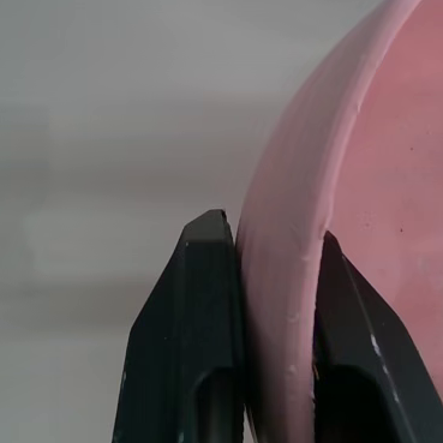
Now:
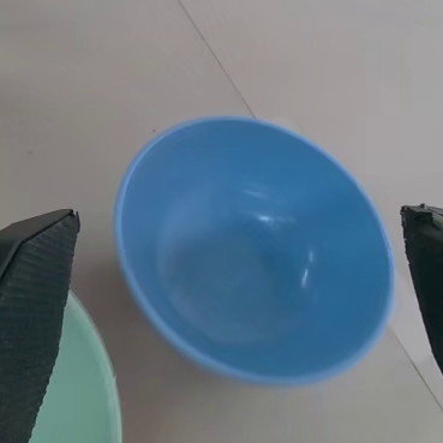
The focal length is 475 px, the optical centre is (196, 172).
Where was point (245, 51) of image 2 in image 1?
out of view
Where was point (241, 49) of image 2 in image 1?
out of view
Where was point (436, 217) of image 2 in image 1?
on the gripper
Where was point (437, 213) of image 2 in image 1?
on the gripper
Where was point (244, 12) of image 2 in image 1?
out of view
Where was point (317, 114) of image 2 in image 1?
out of view
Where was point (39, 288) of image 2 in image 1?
on the gripper
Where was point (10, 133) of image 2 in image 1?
out of view
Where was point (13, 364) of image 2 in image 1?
on the gripper
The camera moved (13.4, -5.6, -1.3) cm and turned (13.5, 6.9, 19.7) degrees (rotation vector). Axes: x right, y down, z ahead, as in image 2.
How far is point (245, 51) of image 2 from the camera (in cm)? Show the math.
In image 1: out of view, so can't triangulate
Depth by eye ≈ 36.4 cm
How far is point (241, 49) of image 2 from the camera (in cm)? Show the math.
In image 1: out of view, so can't triangulate
Depth by eye ≈ 36.4 cm
